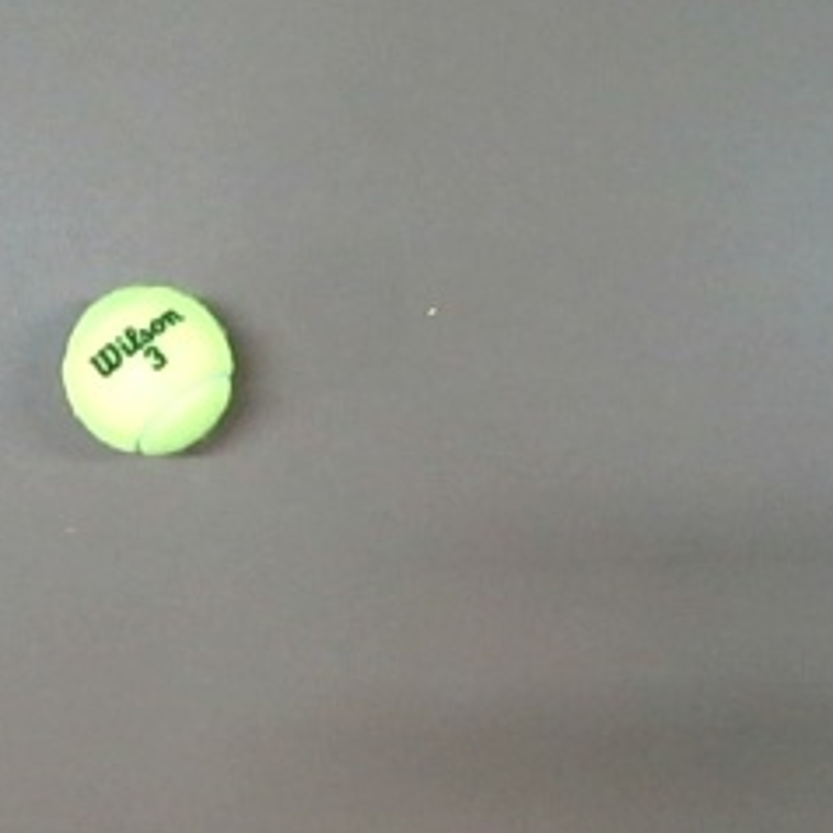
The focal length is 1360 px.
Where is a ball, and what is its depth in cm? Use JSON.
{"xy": [152, 351], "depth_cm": 53.1}
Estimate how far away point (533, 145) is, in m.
0.576
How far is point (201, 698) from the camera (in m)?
0.616
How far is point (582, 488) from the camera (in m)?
0.598
